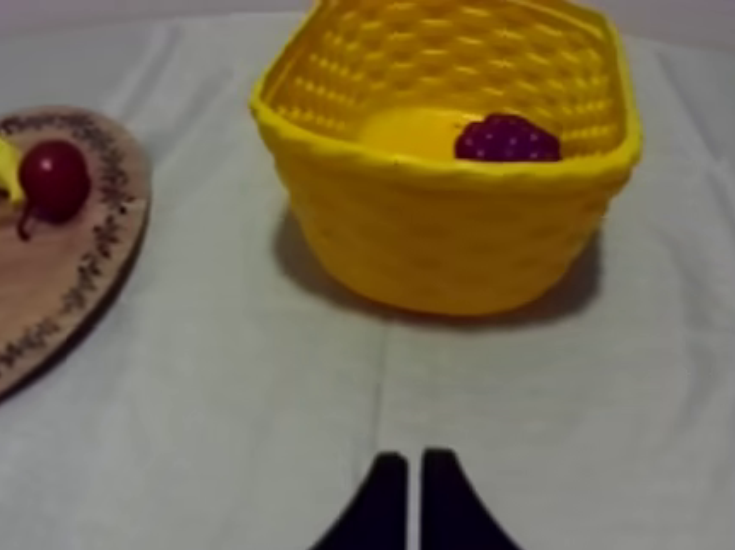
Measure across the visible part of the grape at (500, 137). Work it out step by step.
Physical size ≈ 5.5 cm
Opposite edges: (457, 137), (555, 137)
Apparent size = 555 - 457 = 98 px
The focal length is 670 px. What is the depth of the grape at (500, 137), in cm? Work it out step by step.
Depth = focal length × physical size / apparent size = 670 × 5.5 / 98 = 37.6 cm
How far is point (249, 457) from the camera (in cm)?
27.8
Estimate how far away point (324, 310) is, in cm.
33.5
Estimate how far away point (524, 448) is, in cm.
28.6
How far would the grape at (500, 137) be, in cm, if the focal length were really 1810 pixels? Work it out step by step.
Depth = focal length × physical size / apparent size = 1810 × 5.5 / 98 = 101.6 cm
